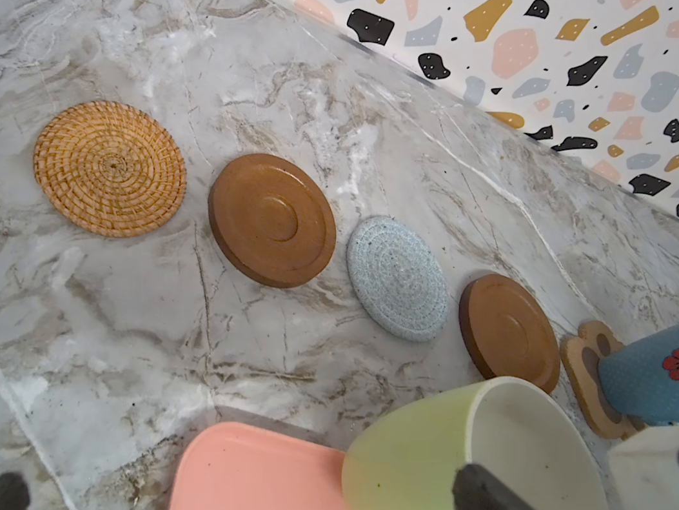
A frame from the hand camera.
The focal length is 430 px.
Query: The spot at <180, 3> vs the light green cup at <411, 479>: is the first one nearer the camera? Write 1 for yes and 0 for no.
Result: 0
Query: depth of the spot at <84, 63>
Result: Close to 307 millimetres.
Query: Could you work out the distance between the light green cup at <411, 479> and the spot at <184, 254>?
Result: About 191 millimetres apart.
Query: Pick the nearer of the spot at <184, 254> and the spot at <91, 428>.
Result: The spot at <91, 428>, by the look of it.
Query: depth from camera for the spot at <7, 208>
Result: Looks like 237 millimetres.
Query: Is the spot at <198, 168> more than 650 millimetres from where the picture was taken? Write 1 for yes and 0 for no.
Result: 0
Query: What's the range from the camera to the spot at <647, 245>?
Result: The camera is 700 millimetres from the spot at <647, 245>.
